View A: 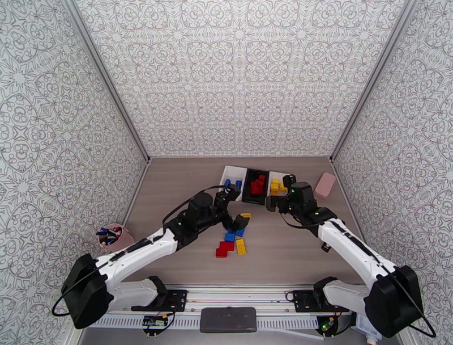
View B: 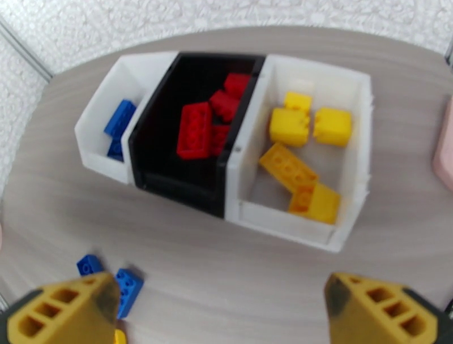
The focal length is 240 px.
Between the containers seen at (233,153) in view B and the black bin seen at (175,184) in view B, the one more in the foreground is the containers.
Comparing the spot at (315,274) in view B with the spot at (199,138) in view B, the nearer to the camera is the spot at (315,274) in view B.
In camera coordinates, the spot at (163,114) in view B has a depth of 0.276 meters.
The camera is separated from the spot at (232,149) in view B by 0.208 meters.
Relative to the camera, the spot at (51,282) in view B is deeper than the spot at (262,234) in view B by 0.047 meters.
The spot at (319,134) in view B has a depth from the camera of 0.252 meters.
